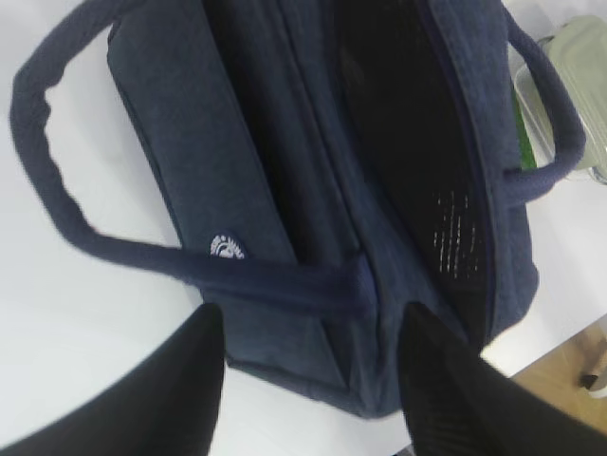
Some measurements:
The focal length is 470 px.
Seen from the camera, the spot at (x=115, y=166) lies at a depth of 29.7 cm.
The nearer to the camera, of the spot at (x=505, y=391) and the spot at (x=555, y=203), is the spot at (x=505, y=391).
Going straight from the spot at (x=587, y=180) to the spot at (x=449, y=388) covers 49.2 cm.
The estimated depth of the spot at (x=587, y=180) from the camera is 48.9 cm.
The real-world distance between the spot at (x=555, y=203) and the spot at (x=597, y=71) is approximately 16.2 cm.
The distance between the lens and the spot at (x=597, y=71) is 50.5 cm.
